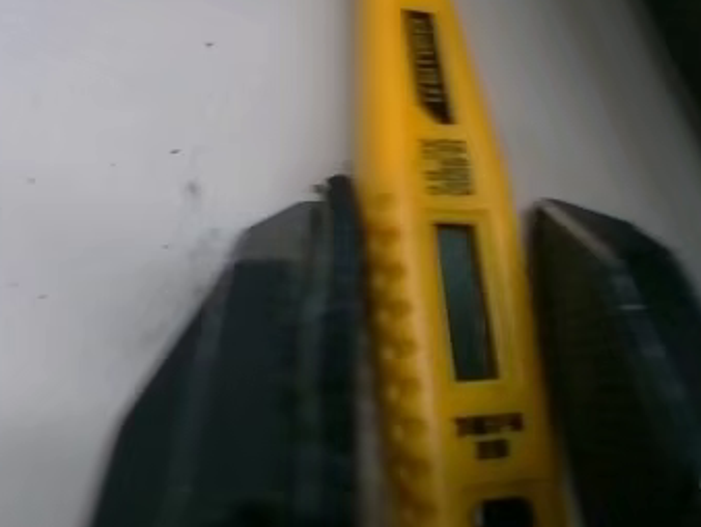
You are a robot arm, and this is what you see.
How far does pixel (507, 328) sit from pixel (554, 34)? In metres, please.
That's roughly 0.049 metres.
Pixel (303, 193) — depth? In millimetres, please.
Close to 102 millimetres.
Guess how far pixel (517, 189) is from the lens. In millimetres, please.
109 millimetres.
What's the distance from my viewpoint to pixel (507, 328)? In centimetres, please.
Roughly 8.6 centimetres from the viewpoint.
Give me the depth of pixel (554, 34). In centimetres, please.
I'd say 11.2 centimetres.
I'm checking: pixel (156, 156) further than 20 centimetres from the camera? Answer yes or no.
No
